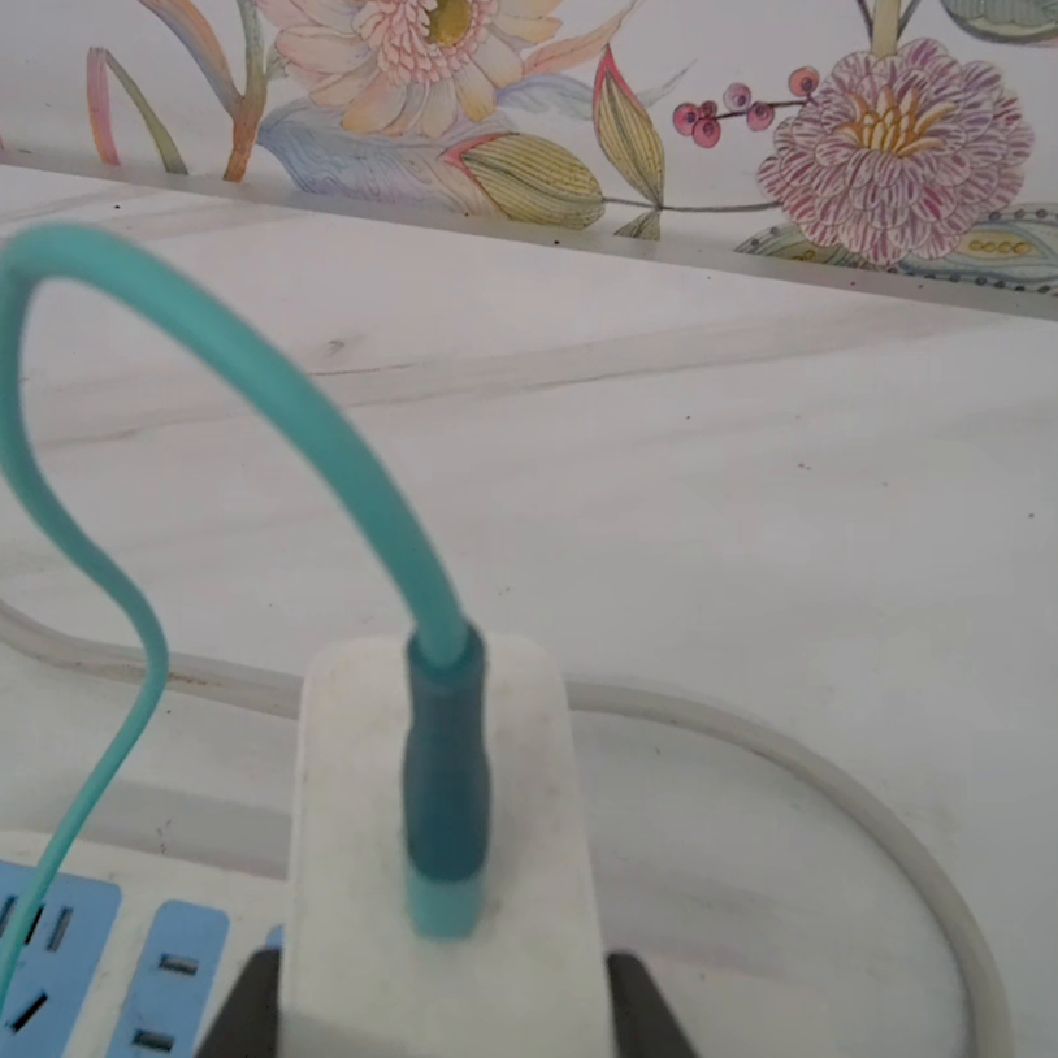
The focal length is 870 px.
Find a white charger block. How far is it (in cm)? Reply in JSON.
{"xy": [442, 1054], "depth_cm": 7.6}
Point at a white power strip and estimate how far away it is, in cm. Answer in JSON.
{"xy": [763, 1032], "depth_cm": 16.1}
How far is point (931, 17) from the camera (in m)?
0.30
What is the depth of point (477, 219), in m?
0.40
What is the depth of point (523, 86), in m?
0.36
